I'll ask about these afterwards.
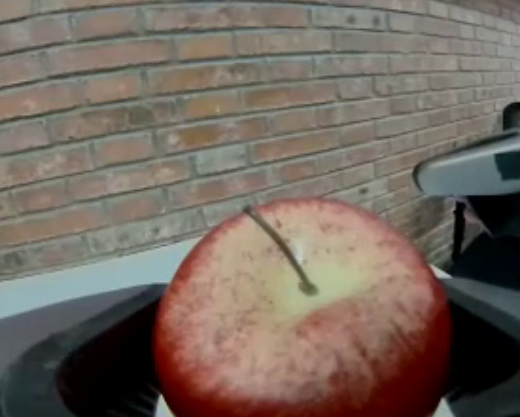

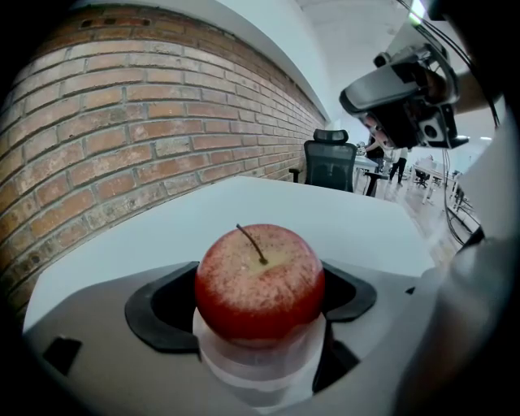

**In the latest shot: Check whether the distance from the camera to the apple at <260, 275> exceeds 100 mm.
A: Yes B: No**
B

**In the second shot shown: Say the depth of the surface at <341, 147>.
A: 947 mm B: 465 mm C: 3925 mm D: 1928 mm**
A

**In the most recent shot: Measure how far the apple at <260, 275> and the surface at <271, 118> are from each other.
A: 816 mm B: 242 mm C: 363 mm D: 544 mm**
A

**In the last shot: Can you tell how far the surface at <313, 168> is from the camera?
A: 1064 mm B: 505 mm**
A

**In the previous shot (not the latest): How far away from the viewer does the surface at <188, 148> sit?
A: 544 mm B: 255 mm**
A

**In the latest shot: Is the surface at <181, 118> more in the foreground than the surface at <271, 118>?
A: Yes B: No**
A

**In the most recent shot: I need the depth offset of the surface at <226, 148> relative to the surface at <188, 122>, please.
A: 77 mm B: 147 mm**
B

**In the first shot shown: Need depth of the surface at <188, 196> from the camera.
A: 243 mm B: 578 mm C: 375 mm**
B

